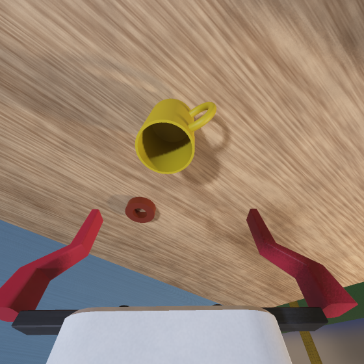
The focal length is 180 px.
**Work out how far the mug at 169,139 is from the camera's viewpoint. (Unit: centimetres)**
~30 cm

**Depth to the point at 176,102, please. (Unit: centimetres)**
~25 cm

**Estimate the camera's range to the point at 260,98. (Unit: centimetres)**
~26 cm

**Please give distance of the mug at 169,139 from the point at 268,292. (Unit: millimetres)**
~691 mm

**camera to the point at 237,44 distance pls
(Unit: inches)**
~9 in

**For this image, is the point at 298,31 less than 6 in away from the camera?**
no

